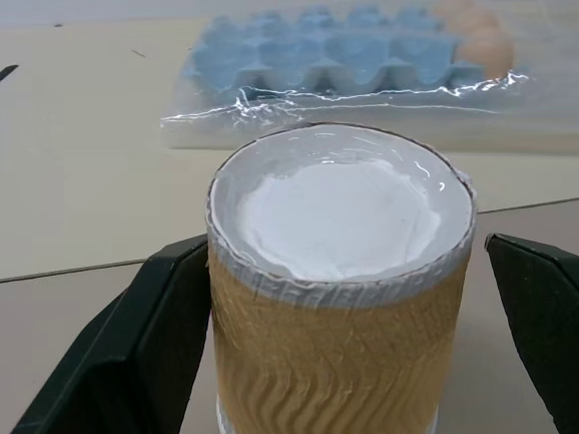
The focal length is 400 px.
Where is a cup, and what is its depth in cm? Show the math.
Pixel: (342, 223)
Endpoints: (211, 285), (459, 297)
Apparent size = sqrt((459 - 211)**2 + (297 - 285)**2) = 248 px
Real size ~ 4.8 cm
Distance from the camera = focal length * real size / apparent size = 400 * 4.8 / 248 = 7.7 cm
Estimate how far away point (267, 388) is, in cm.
7.4
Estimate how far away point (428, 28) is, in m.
0.313
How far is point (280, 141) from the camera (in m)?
0.094
